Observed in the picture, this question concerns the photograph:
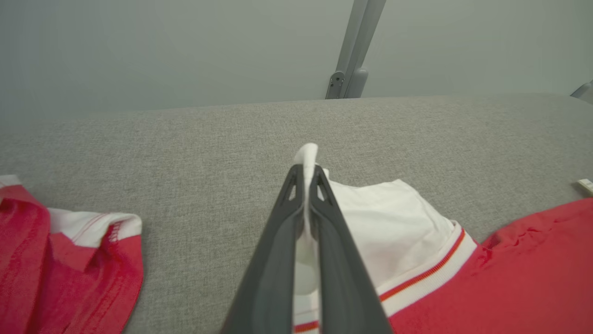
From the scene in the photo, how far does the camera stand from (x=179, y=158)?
188mm

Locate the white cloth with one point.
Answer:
(394, 228)

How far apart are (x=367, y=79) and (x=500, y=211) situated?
0.474 m

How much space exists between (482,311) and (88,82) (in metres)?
0.672

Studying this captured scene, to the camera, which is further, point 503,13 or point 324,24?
point 503,13

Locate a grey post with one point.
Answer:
(354, 47)

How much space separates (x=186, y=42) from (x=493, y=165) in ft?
1.689

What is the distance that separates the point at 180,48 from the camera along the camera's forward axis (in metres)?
0.433

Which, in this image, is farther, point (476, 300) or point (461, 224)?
point (461, 224)

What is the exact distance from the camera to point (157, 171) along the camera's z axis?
0.178 meters

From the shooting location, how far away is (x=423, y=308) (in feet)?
0.444

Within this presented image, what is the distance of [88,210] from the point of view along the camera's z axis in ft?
0.492

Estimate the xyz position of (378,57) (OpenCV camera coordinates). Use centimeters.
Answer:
(19.9, -24.8, 54.5)

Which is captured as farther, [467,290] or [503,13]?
[503,13]

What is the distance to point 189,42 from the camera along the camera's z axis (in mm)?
429

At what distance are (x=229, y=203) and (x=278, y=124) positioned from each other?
103 mm

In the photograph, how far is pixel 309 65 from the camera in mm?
517

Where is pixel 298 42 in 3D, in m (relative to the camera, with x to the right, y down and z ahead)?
(0.004, -0.244, 0.470)

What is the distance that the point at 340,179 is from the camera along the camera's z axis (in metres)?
0.193
